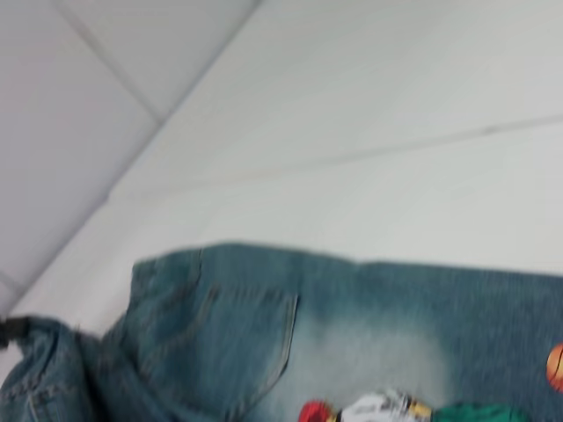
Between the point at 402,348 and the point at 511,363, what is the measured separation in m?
0.065

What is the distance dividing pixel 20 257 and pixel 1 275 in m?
0.039

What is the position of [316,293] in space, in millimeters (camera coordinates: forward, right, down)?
(405, 22, 62)

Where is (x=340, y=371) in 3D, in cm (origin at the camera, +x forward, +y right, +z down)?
(33.8, 3.4, 10.0)

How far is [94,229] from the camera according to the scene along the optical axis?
2.878ft

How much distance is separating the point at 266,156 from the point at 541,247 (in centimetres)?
39.7

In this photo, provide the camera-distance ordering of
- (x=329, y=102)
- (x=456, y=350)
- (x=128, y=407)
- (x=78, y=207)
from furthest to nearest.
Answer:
(x=78, y=207) > (x=329, y=102) > (x=128, y=407) > (x=456, y=350)

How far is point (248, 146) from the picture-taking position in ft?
2.380

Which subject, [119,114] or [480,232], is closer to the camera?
[480,232]

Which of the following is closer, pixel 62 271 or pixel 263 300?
pixel 263 300

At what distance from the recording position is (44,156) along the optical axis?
863mm

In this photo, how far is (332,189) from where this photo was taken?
0.509 m

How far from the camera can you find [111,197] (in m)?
0.942

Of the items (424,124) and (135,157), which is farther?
(135,157)

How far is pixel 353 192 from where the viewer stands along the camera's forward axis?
483mm

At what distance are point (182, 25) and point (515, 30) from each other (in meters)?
0.717

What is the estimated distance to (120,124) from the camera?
961 millimetres

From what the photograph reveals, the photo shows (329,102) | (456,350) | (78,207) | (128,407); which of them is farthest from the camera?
(78,207)

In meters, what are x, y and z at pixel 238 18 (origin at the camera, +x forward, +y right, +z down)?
(1.163, -0.105, -0.422)

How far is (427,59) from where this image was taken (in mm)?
581

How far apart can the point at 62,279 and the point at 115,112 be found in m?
0.317

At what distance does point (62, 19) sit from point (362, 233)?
0.701 metres

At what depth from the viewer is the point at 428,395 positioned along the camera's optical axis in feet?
0.948
